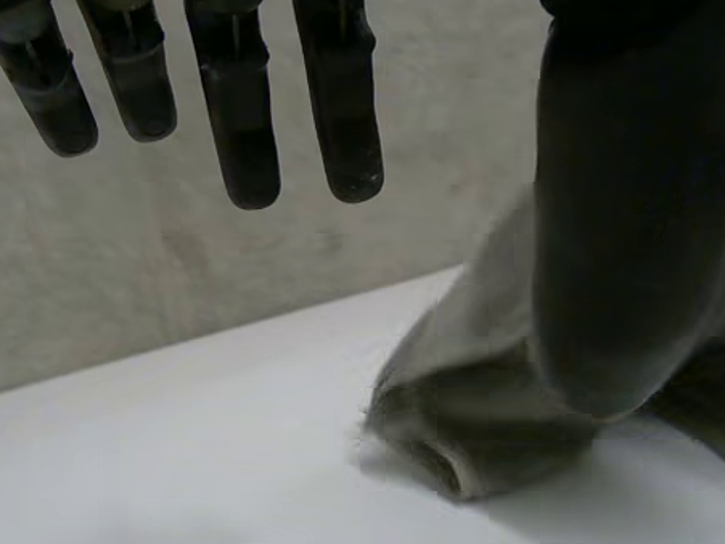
Measured from the camera, point (442, 213) is 0.86 m away.
The scene depth at point (39, 203) is 0.61 m.
Measured from the camera, point (385, 68) is 0.79 m away.
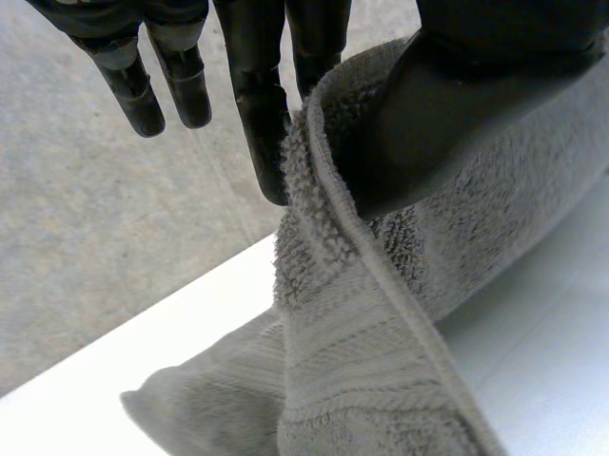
Measured from the camera, point (27, 391) is 0.53 m away.
The scene depth at point (44, 306) is 0.57 m.
Measured from the camera, point (125, 261) is 0.62 m away.
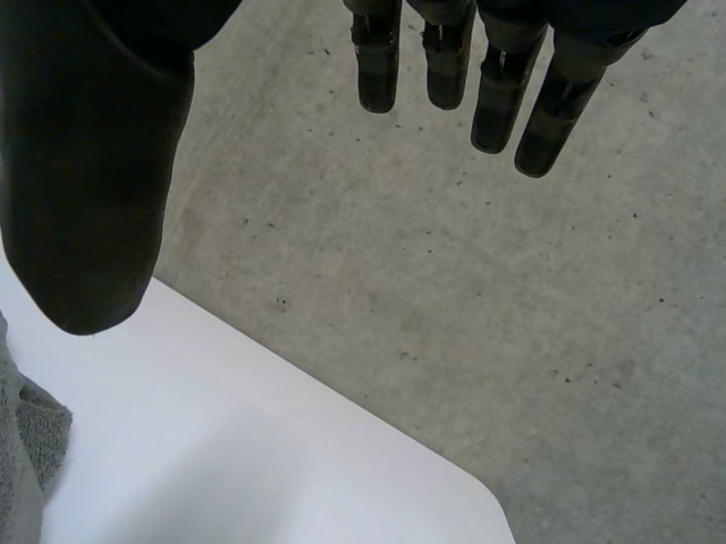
Measured from the camera, point (596, 448) is 0.69 m away.
The scene depth at point (275, 88) is 0.65 m.
Measured from the camera, point (338, 150) is 0.66 m away.
